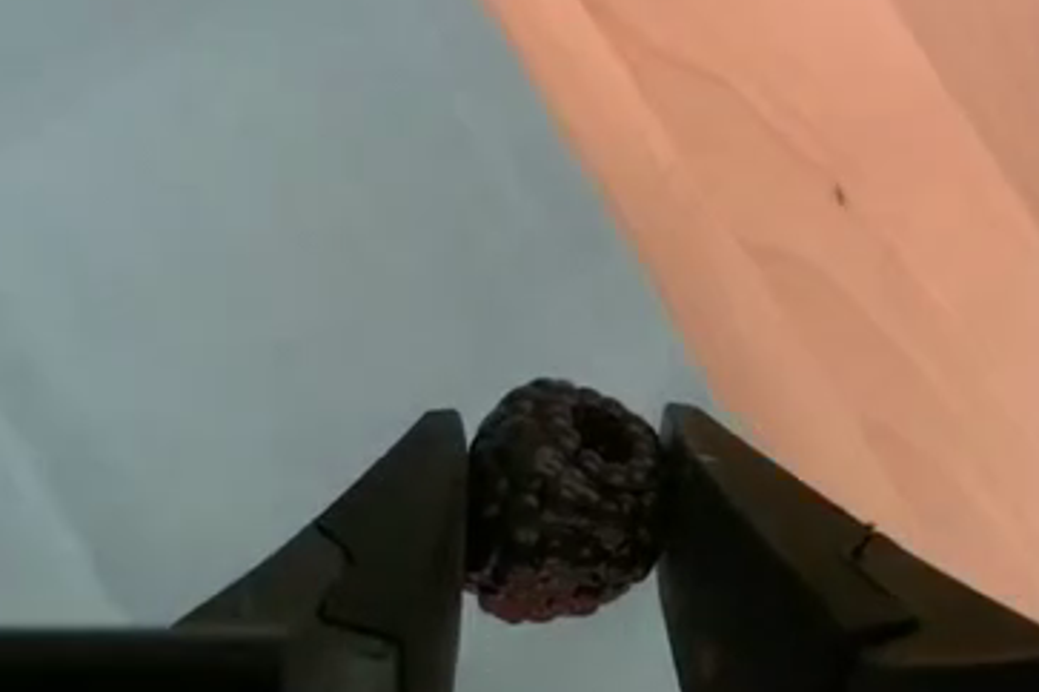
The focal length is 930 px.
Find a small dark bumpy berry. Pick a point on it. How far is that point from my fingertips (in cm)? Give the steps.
Where the fingertips would meet: pixel (549, 459), depth: about 11.0 cm
Small dark bumpy berry: pixel (565, 458), depth: about 9.2 cm
Ahead = object depth - fingertip depth = 9.2 - 11.0 = -1.8 cm
Right of the fingertips: about 0.0 cm
Down from the fingertips: about -0.3 cm
Straight-line distance = sqrt(ahead^2 + right^2 + down^2) = sqrt((-1.8)^2 + 0.0^2 + (-0.3)^2) = 1.8 cm
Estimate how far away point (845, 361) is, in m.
0.163
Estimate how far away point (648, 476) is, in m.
0.093
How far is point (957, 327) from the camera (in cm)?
16.3
